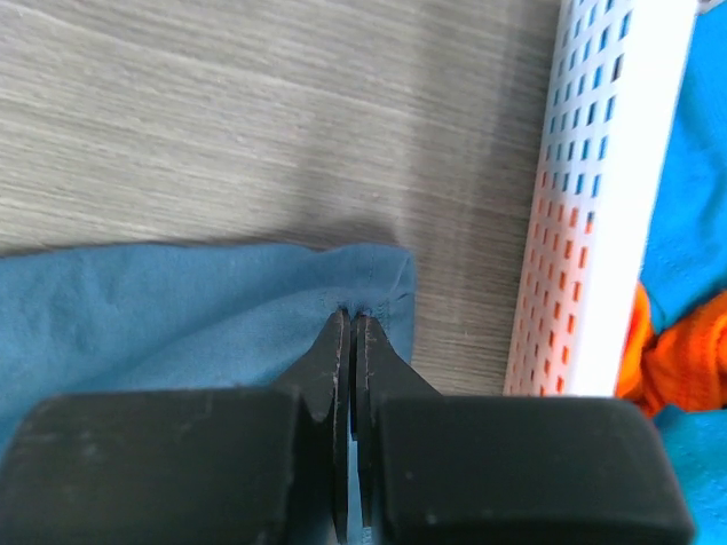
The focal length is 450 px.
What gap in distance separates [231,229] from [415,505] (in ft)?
0.570

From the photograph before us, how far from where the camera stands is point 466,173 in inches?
7.84

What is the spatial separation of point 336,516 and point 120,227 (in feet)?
0.512

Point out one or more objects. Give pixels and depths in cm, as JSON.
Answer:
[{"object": "stitched hem", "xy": [386, 278], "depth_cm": 18.9}]

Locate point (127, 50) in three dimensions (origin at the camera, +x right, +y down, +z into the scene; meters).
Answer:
(-0.089, -0.084, 0.168)

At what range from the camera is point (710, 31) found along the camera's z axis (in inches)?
6.63

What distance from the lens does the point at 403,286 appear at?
19.3 cm

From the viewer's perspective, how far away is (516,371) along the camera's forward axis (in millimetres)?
198

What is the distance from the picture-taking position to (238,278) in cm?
18.6

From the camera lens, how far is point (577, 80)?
151mm

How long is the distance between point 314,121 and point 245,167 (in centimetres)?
3.4

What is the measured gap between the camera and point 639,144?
10.9 centimetres

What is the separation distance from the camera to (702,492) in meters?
0.134

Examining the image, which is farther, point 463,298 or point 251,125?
point 463,298

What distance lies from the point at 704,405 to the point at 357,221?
147 millimetres

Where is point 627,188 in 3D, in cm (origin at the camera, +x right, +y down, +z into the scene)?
(6.6, -2.1, 11.1)

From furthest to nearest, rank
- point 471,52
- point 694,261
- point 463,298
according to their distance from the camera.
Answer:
point 463,298 > point 471,52 > point 694,261
